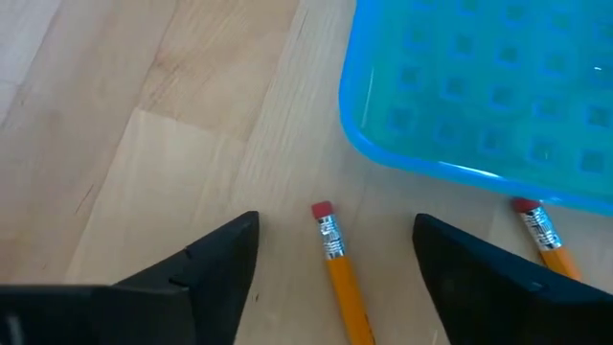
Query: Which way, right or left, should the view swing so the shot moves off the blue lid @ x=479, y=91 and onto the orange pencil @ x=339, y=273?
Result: left
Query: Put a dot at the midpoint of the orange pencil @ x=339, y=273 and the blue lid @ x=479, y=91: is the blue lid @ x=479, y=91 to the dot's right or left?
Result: right
